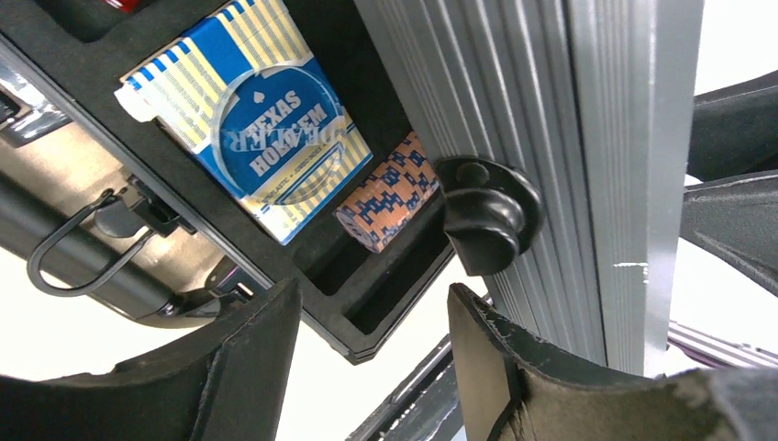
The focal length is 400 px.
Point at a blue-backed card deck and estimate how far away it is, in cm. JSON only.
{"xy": [248, 118], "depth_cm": 15.7}
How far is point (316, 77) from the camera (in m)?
0.170
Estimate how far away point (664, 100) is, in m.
0.076
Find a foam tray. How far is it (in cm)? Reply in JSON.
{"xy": [64, 41], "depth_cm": 12.4}
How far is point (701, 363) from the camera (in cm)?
64.0
